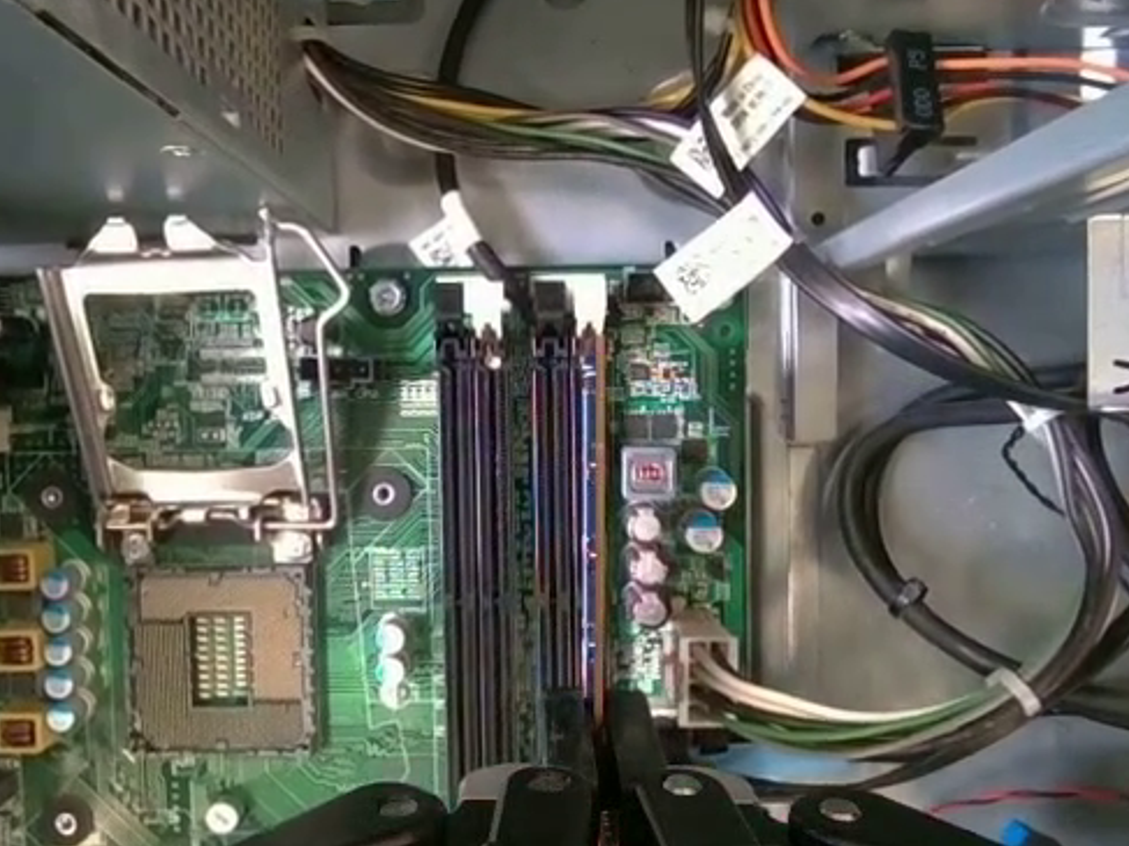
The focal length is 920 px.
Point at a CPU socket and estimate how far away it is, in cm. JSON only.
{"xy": [221, 657], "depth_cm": 20.5}
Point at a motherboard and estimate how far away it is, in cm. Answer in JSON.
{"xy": [367, 562], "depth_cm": 20.4}
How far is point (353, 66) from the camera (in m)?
0.188
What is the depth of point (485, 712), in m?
0.201
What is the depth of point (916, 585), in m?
0.196
